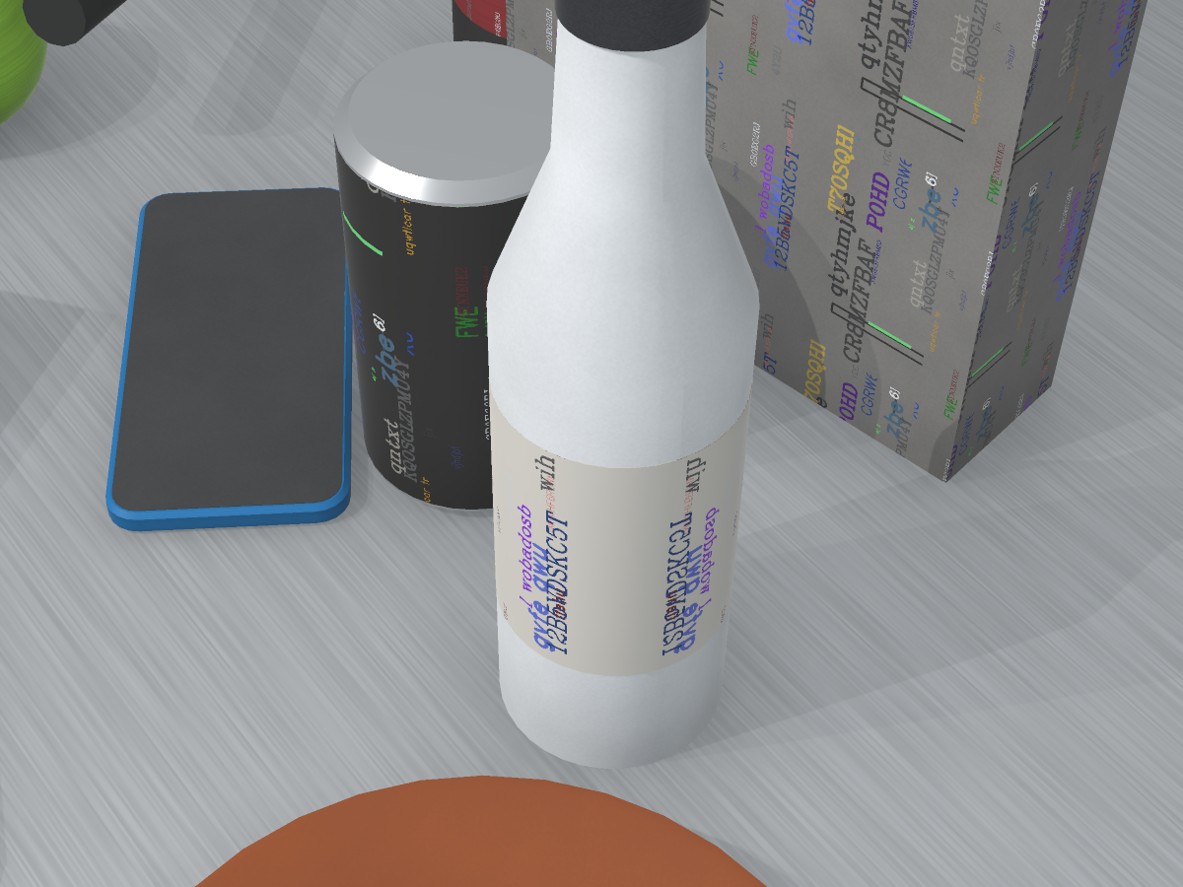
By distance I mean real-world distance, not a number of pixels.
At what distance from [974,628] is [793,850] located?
0.090 meters

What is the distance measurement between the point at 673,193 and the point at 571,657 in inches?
5.36

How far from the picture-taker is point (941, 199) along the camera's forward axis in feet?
1.753

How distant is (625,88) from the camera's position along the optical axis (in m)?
0.389

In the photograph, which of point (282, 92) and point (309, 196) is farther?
point (282, 92)

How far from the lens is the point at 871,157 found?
544mm

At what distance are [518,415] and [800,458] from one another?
0.175m

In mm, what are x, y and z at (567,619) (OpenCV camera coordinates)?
(-6, 42, 486)

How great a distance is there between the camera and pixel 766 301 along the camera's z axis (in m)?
0.609

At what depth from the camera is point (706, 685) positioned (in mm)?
522

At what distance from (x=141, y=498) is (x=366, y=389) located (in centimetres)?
7.2

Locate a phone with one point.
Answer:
(235, 364)

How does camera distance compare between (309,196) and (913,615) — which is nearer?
(913,615)

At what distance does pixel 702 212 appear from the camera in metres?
0.418

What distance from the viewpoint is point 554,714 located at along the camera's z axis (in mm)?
517

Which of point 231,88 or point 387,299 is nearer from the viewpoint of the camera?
point 387,299

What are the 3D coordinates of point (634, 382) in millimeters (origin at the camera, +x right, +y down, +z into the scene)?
(9, -13, 426)

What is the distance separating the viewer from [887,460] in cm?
60.4
